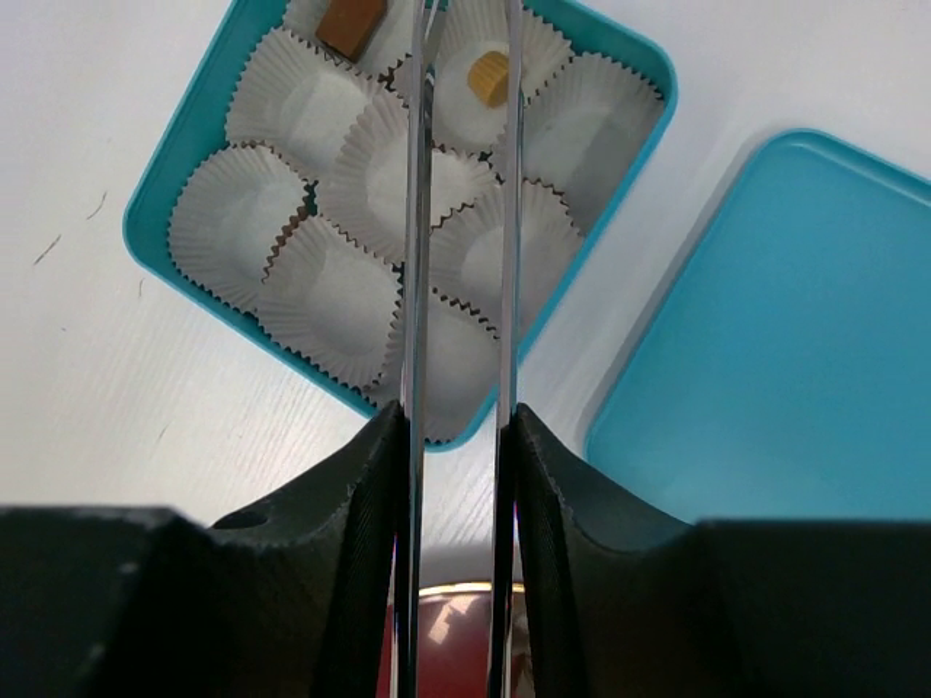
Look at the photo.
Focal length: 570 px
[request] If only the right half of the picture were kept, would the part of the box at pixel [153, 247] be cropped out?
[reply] yes
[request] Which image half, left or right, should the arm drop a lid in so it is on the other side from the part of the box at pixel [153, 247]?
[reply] right
